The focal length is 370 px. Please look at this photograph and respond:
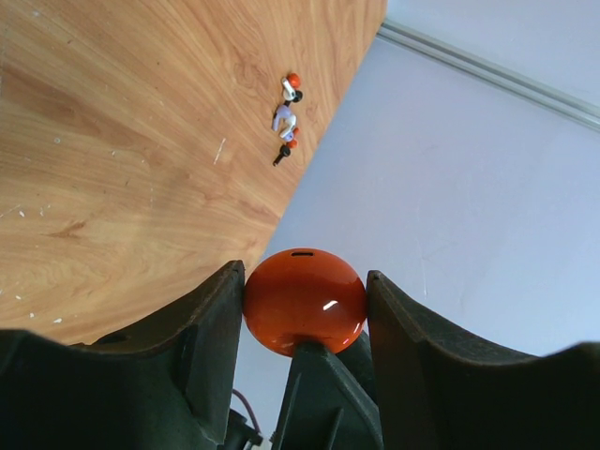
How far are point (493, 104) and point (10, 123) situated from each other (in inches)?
32.81

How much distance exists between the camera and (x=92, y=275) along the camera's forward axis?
252 mm

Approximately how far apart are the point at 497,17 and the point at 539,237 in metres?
0.426

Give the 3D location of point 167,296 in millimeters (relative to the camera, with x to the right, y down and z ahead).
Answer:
(-148, 73, 390)

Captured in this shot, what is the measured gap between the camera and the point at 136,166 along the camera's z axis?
0.241m

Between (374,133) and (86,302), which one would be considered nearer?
(86,302)

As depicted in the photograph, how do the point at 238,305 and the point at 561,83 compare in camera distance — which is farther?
the point at 561,83

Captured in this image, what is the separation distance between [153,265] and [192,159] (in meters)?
0.103

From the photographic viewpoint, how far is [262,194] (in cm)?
52.9

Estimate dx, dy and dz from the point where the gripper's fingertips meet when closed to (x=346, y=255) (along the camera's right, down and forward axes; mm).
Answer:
(88, 40, 642)

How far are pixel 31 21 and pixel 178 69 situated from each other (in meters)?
0.097

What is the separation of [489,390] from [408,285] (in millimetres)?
752

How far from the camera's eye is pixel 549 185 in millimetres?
742

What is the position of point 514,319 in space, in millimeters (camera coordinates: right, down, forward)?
(423, 185, 737)

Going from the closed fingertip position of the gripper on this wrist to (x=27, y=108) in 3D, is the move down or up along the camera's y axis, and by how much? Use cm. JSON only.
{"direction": "up", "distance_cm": 7.0}

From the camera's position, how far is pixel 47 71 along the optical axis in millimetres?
156

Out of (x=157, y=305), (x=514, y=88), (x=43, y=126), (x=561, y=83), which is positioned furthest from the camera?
(x=514, y=88)

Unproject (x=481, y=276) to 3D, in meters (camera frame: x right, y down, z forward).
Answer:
(0.362, 0.098, 0.750)

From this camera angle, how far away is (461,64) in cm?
76.4

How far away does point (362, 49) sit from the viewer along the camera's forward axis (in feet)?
2.188

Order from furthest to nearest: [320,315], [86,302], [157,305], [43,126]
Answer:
[157,305], [86,302], [43,126], [320,315]

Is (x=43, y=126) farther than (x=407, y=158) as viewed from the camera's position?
No

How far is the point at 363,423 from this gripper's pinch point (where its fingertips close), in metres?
0.067

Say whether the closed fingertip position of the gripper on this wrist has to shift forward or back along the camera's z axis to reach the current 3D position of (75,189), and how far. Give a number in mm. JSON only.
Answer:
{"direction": "forward", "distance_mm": 53}

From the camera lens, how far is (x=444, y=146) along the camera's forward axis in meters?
0.776

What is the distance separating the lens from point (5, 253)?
0.590 feet

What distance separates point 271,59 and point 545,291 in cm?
70.4
